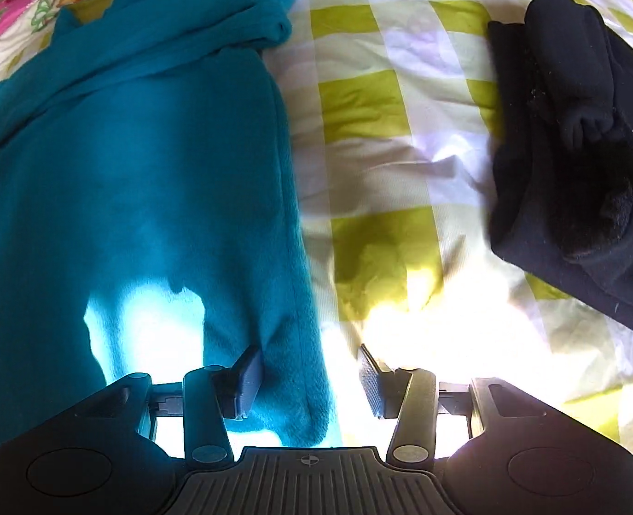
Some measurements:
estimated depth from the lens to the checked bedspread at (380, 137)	19.9 centimetres.
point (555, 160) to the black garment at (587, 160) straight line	1.9 centimetres.
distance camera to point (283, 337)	14.2 centimetres.
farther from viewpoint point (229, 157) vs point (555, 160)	Point (229, 157).
